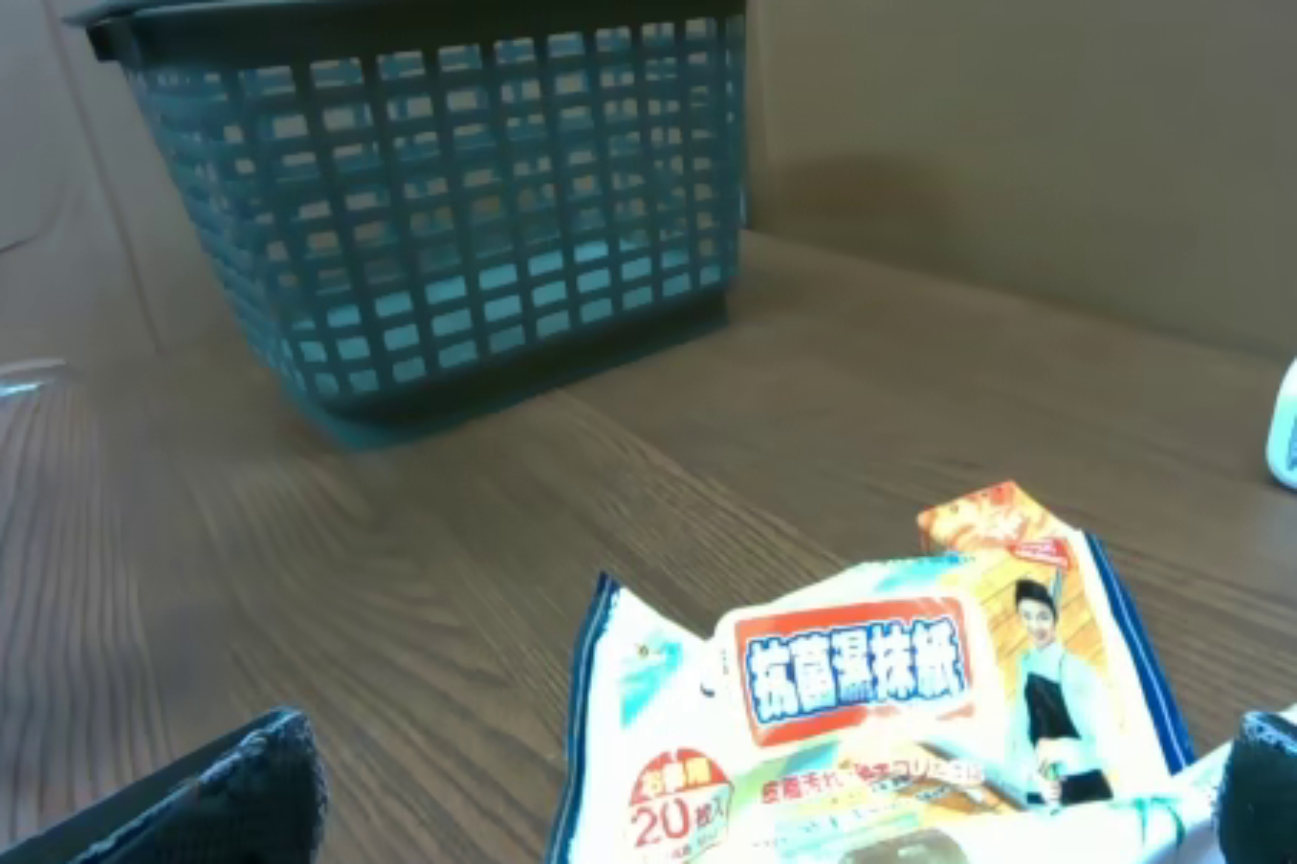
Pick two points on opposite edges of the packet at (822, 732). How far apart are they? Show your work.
Physical size ≈ 20.6 cm
Edges: (568, 765), (1163, 688)
Size in the image = sqrt((1163 - 568)^2 + (765 - 688)^2) = 600 px
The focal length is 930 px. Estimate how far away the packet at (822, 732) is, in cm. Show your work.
Distance = focal length * physical size / size in the image = 930 * 20.6 / 600 = 31.9 cm
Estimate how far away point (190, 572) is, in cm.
49.6
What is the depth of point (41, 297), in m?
0.79
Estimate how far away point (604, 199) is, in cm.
65.6
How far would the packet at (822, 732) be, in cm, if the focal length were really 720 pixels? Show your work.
Distance = focal length * physical size / size in the image = 720 * 20.6 / 600 = 24.7 cm
